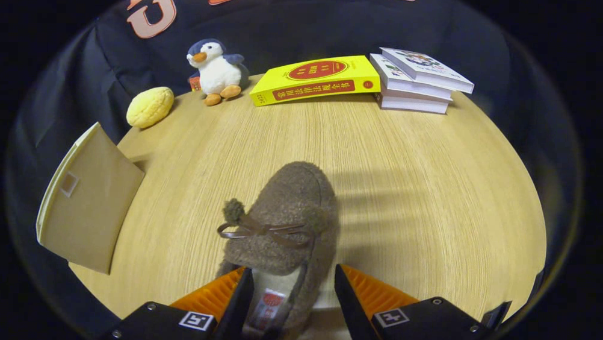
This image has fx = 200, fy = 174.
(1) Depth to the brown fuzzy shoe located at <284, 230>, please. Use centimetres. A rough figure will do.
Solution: Somewhere near 14 centimetres.
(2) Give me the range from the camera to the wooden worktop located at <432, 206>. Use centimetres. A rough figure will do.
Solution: Close to 20 centimetres.
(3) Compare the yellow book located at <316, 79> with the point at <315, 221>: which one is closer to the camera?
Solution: The point at <315, 221> is in front.
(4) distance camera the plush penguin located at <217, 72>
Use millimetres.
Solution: Estimated at 416 millimetres.
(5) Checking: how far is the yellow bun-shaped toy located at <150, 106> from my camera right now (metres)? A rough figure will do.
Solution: Somewhere near 0.43 metres.
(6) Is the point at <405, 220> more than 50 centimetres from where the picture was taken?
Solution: no
